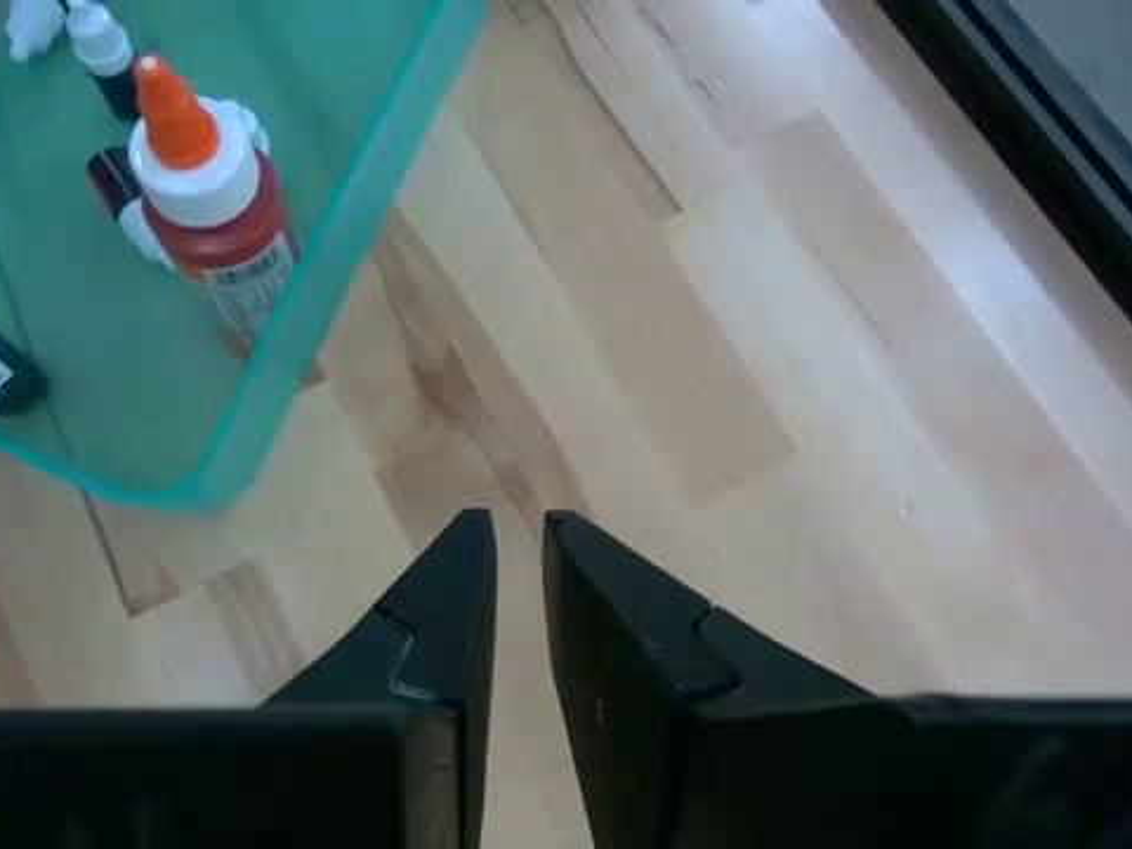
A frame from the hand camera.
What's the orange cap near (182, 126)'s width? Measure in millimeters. About 12 millimeters.
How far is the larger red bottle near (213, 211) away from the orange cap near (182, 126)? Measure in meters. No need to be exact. About 0.02 meters.
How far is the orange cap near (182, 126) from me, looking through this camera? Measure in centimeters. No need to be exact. About 17 centimeters.
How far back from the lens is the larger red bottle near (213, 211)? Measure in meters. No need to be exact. About 0.18 meters.
